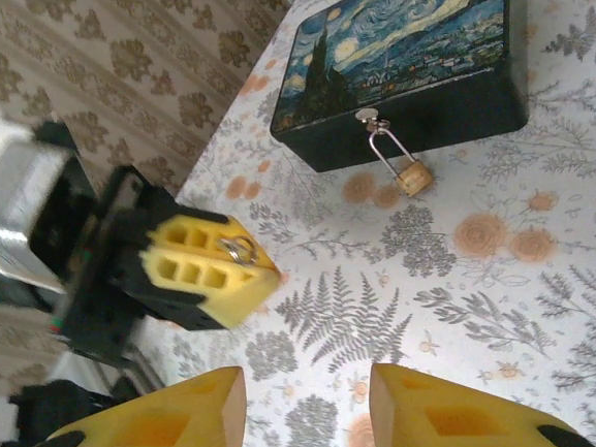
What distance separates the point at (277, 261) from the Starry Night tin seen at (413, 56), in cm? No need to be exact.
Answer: The distance is about 26cm.
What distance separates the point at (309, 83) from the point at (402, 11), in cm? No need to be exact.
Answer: The distance is about 11cm.
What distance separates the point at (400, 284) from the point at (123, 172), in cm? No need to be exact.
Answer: The distance is about 25cm.
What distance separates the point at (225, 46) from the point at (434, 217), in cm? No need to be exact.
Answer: The distance is about 58cm.
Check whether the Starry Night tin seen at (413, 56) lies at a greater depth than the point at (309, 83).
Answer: no
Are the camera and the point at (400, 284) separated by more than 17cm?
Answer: yes
